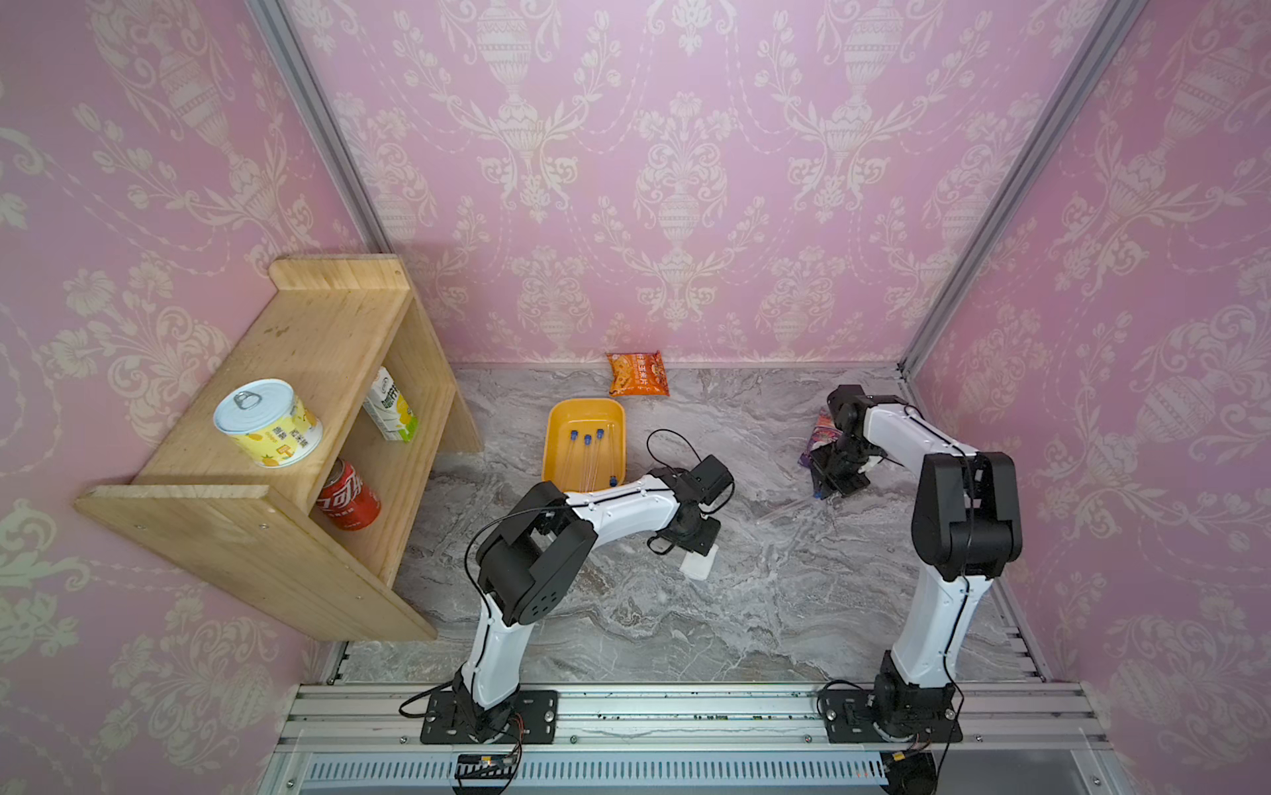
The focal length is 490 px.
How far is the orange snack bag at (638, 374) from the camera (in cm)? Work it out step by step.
Edges: (609, 375), (666, 373)
Physical size: about 13.9 cm
Size in the image = sqrt((666 - 609)^2 + (375 - 373)^2) = 57 px
Depth = focal length * physical size / size in the image = 490 * 13.9 / 57 = 119.5 cm
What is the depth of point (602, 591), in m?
0.881
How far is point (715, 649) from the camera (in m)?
0.818
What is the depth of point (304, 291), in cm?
73.6
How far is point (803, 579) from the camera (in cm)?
89.4
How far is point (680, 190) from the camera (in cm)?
91.8
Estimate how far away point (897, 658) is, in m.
0.663
